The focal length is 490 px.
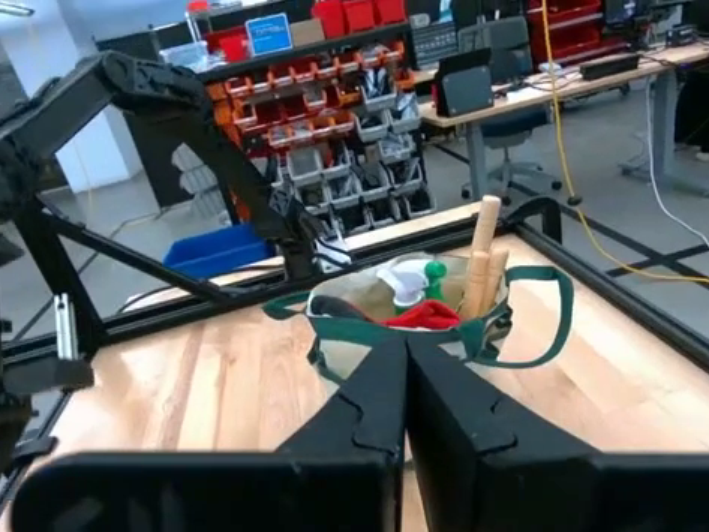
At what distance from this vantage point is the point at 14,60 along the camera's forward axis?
4.82 metres

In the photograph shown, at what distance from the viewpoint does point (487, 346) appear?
39.8 cm

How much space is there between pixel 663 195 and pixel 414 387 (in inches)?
130.11

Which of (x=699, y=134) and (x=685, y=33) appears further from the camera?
(x=699, y=134)

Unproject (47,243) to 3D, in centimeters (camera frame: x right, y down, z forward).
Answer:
(-46.0, -3.4, 71.4)

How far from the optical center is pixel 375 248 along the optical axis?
2.817 feet

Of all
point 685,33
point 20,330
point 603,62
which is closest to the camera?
point 603,62

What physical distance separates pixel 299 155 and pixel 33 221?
1.75 meters

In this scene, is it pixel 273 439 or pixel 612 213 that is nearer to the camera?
pixel 273 439

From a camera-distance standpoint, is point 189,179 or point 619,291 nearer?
point 619,291

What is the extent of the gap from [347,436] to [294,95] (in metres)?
2.42

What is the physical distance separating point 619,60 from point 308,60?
5.285 feet

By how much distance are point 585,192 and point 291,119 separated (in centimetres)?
199.5

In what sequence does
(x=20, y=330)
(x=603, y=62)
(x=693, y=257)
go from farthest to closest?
(x=20, y=330) > (x=603, y=62) > (x=693, y=257)

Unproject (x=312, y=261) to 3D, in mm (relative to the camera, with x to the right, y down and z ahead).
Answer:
(-70, -7, 811)

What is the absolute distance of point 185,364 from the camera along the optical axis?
686 mm

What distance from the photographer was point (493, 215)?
1.399 ft

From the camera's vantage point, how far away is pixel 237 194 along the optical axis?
0.70m

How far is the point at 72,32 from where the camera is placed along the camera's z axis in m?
4.74

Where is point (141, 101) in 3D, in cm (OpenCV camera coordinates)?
(-23.6, -18.3, 53.1)

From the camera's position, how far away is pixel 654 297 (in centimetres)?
196.7

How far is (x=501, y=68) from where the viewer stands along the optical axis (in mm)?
2827

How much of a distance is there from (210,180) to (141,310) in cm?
218.5
